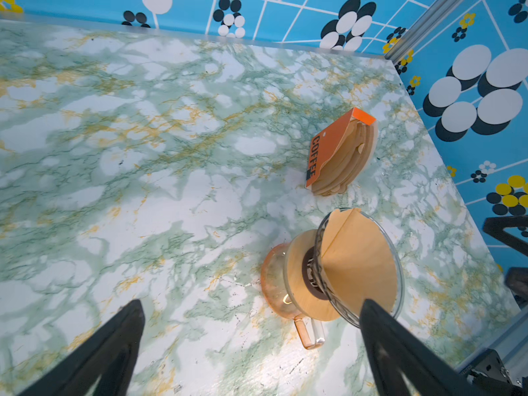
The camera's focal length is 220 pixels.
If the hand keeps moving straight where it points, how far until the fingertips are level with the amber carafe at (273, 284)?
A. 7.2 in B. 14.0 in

A. 7.2 in

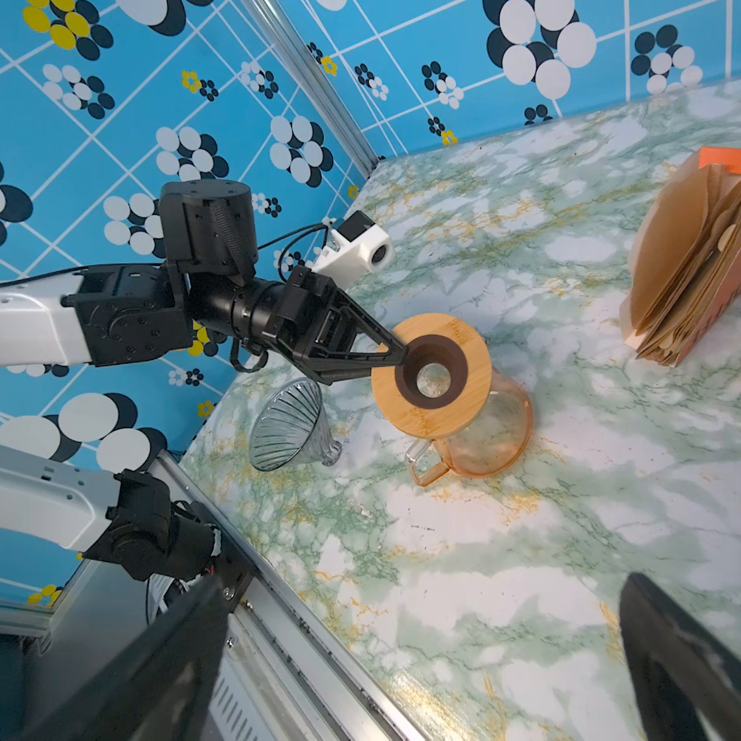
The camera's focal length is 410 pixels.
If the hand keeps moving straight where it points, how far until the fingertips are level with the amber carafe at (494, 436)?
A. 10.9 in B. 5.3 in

A. 10.9 in

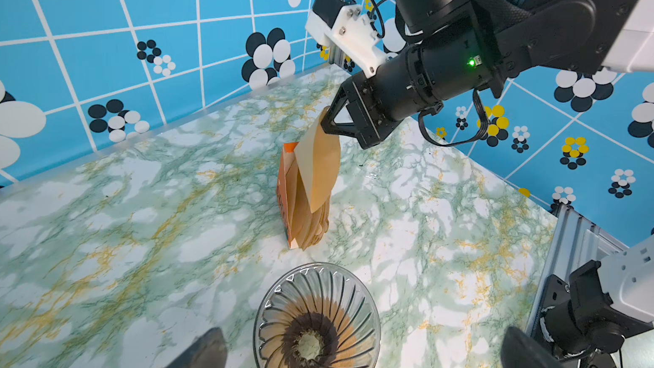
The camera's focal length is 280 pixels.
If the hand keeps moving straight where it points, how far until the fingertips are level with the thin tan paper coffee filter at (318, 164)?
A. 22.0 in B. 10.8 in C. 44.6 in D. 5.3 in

B. 10.8 in

